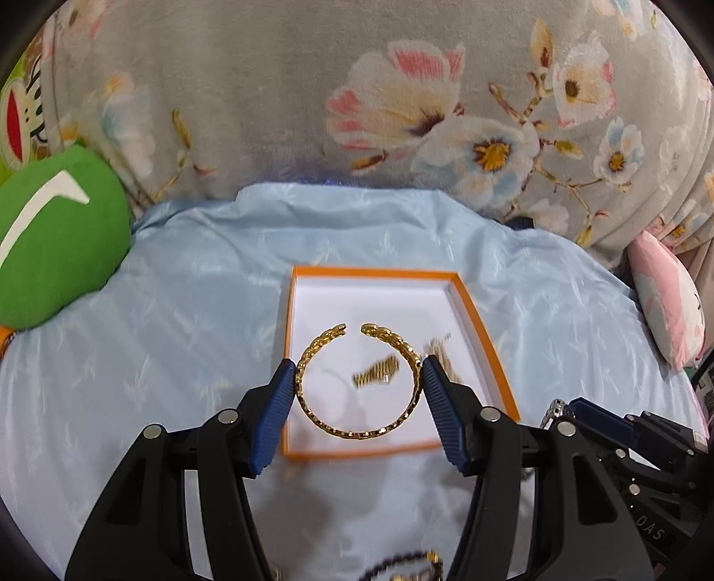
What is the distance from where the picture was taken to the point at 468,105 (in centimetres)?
29.6

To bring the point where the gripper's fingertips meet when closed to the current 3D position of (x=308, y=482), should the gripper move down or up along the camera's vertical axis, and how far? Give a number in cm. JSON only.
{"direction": "down", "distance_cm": 11.4}

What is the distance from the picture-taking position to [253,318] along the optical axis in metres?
0.283

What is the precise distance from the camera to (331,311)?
30.4cm

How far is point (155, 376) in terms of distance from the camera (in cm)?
20.6

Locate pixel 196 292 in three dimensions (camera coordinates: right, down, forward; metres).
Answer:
(-0.191, 0.002, 0.288)

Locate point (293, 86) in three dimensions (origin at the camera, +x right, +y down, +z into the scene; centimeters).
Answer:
(-8.0, -25.9, 27.4)

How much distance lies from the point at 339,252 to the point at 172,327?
22.9 cm

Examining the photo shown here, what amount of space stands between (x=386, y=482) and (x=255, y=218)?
0.350 metres

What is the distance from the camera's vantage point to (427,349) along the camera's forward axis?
284 mm

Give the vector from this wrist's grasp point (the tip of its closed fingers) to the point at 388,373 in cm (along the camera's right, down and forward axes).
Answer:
(3.0, 4.4, 12.1)

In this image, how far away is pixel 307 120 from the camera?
0.318m

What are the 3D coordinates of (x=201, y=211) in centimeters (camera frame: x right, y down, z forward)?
(-24.1, -12.2, 36.7)

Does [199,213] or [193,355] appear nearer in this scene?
[193,355]

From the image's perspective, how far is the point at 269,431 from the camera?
0.077m

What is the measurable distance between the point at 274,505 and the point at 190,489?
0.070 metres

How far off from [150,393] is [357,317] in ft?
0.777

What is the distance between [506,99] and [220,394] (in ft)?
1.638

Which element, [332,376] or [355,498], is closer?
[355,498]

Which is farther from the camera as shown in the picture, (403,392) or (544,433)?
(403,392)

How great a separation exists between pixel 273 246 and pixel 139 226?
0.283 m

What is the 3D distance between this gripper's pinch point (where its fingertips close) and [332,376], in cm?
12.8

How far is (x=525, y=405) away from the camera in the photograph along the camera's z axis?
0.239 m

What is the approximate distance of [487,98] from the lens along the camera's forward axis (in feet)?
0.923

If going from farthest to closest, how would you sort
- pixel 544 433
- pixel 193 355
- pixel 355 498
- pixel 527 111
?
pixel 527 111 → pixel 193 355 → pixel 355 498 → pixel 544 433

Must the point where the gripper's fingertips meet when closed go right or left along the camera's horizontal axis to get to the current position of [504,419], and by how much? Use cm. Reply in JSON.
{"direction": "right", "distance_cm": 4.4}

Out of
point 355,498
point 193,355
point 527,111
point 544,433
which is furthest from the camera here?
point 527,111
